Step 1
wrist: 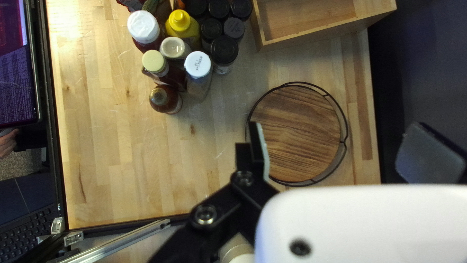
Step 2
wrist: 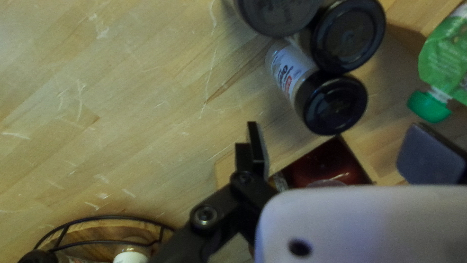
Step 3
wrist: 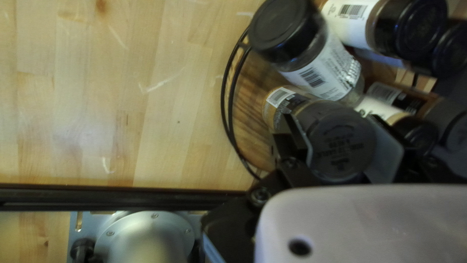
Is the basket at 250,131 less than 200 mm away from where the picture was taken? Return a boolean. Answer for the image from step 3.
False

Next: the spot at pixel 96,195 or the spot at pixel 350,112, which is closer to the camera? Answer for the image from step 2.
The spot at pixel 350,112

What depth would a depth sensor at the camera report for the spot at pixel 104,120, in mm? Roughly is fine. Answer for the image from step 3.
270 mm

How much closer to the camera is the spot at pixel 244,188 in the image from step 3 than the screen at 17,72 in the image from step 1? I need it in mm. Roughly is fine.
217 mm

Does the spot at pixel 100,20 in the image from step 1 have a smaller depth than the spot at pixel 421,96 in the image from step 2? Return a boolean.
False

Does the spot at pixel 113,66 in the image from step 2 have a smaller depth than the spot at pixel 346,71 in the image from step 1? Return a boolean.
True

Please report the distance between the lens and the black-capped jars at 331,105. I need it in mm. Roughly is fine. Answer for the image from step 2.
168 mm

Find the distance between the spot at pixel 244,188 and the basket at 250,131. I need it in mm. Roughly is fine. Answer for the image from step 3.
110 mm

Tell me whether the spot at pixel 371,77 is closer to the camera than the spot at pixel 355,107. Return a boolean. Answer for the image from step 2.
False

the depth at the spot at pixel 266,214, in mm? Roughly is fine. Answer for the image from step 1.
76 mm

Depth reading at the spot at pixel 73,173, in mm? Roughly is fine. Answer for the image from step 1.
593 mm

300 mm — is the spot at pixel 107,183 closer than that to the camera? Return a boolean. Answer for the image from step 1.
False

